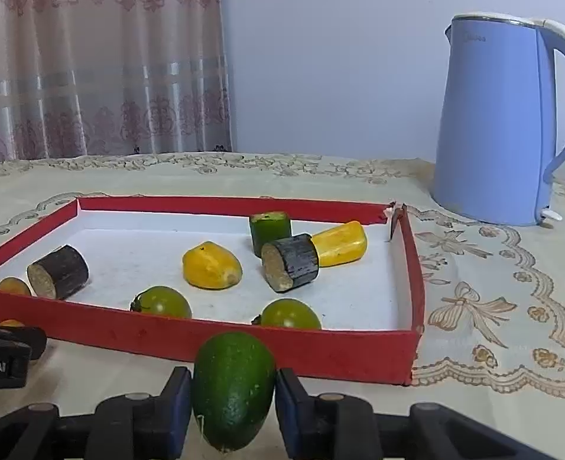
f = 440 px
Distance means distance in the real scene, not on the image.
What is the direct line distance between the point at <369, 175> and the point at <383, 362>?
16.9 in
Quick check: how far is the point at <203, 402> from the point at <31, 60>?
45.8 in
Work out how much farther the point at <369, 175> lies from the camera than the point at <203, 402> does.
19.4 in
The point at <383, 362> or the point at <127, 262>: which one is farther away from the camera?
the point at <127, 262>
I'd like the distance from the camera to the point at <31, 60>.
37.9 in
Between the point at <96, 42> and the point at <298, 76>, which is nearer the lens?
the point at <96, 42>
